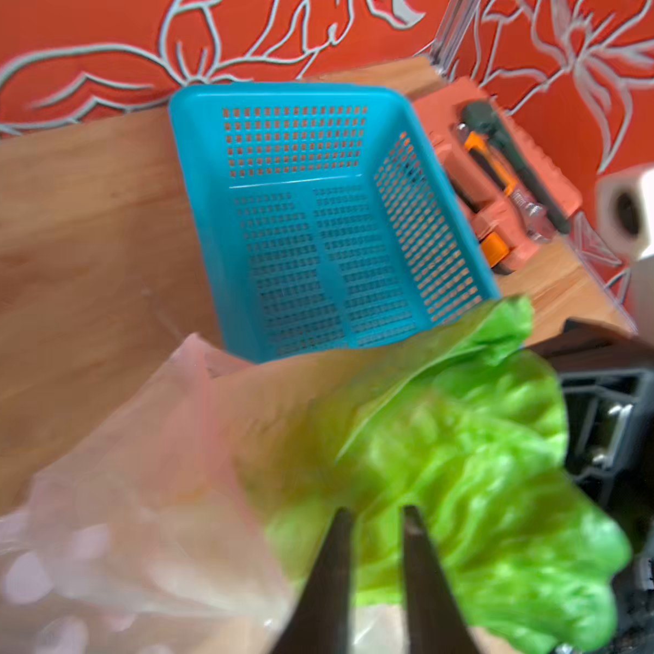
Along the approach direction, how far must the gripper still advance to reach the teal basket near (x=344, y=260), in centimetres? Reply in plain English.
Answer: 37.7 centimeters forward.
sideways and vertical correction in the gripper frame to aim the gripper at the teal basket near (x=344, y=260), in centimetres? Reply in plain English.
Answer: Move 3.7 centimeters to the left and 6.0 centimeters down.
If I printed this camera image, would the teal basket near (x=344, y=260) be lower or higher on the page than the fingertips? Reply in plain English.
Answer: The teal basket near (x=344, y=260) is higher in the camera image.
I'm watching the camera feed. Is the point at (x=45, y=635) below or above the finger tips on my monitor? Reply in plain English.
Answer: In the image, the point at (x=45, y=635) is below the finger tips.
